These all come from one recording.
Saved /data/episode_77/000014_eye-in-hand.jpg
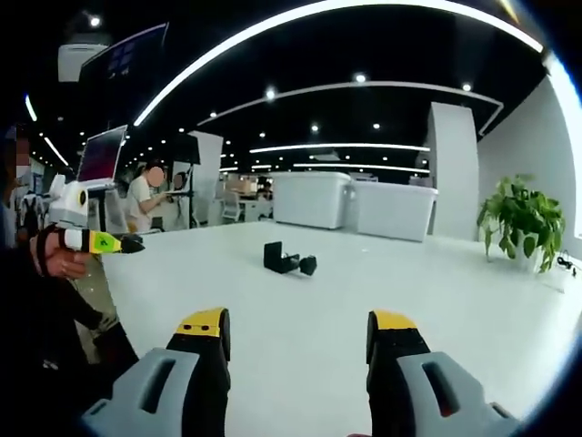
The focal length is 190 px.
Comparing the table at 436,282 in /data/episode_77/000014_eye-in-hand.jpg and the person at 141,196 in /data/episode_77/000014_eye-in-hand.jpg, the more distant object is the person.
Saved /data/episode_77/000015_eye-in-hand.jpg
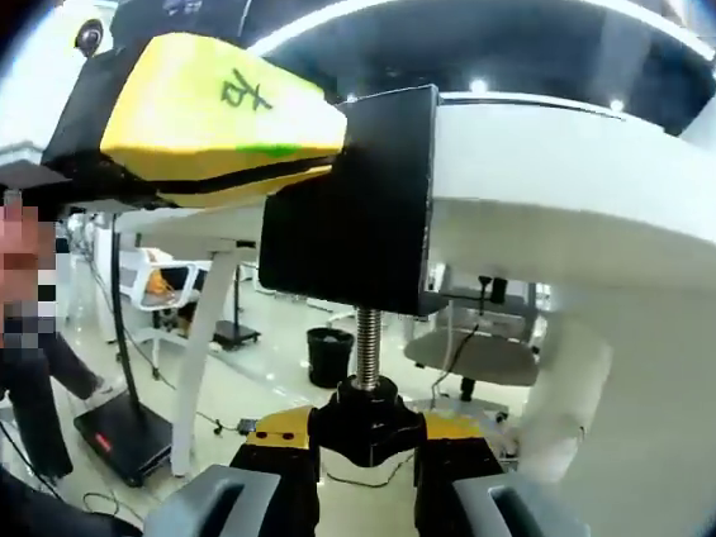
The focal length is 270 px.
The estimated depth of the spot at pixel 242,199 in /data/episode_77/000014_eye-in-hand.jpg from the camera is 379.0 centimeters.
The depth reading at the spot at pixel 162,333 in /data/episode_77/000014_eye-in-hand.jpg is 13.9 centimeters.
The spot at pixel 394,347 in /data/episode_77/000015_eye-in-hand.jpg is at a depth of 212.7 centimeters.
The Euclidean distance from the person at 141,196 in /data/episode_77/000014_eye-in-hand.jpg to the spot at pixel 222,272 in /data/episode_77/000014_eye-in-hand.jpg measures 146.2 centimeters.
